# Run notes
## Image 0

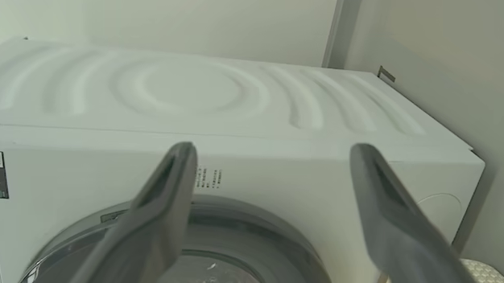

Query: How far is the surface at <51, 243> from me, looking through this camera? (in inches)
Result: 19.4
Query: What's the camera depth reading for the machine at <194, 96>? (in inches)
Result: 25.7
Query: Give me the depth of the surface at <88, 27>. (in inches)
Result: 37.7
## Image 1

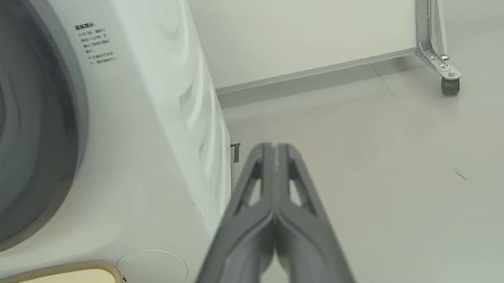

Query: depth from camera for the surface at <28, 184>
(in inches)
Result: 18.2
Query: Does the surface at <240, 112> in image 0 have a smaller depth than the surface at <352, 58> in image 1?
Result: yes
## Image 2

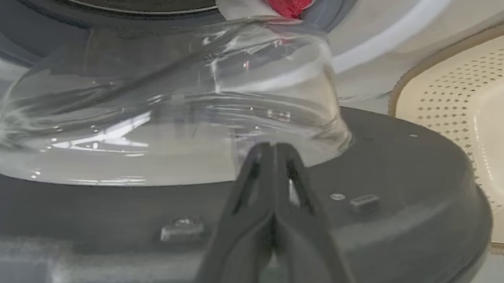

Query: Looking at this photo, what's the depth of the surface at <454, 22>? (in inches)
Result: 13.6
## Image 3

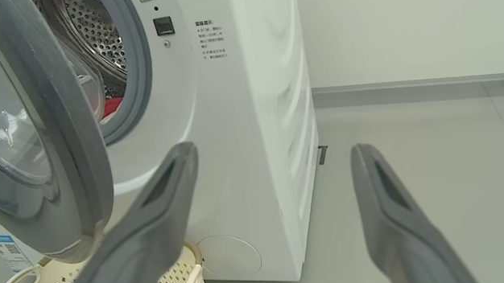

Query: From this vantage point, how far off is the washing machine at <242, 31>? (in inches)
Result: 17.1
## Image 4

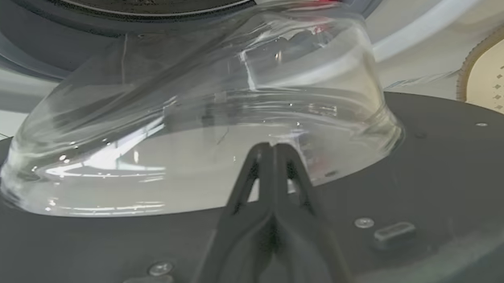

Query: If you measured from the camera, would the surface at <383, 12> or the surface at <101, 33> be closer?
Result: surface at <383, 12>
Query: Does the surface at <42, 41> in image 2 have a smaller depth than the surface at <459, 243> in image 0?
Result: yes
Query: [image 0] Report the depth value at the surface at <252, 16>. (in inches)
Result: 39.7
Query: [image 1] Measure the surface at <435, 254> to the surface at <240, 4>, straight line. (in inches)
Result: 27.8
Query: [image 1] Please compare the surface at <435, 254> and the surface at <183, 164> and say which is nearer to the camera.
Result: surface at <183, 164>
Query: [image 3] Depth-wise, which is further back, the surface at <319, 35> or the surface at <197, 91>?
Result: surface at <319, 35>
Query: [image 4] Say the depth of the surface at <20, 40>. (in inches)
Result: 12.2
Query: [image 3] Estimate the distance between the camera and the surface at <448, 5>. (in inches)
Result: 36.3
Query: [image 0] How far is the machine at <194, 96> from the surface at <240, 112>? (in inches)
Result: 3.5
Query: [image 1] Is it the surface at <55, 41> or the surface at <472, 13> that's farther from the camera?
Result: surface at <472, 13>
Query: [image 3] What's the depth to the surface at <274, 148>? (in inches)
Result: 20.7
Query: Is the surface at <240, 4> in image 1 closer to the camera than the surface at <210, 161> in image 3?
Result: no
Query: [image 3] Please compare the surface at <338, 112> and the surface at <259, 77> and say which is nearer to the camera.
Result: surface at <259, 77>
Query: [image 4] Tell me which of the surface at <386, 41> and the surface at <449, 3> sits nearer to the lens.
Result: surface at <449, 3>
